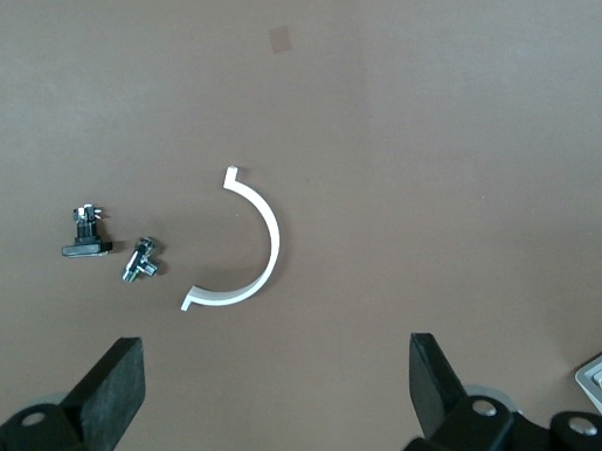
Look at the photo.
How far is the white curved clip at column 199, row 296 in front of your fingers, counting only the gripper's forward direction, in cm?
40.0 cm
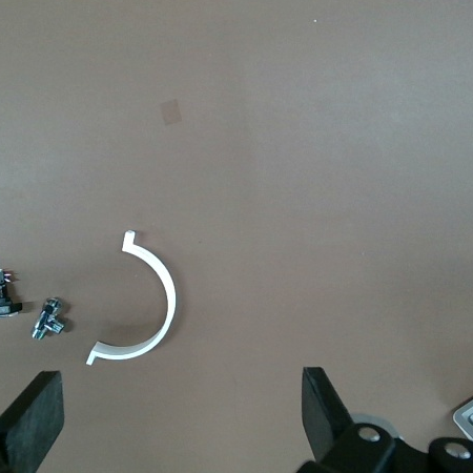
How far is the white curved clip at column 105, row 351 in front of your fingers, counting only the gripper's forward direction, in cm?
38.3 cm
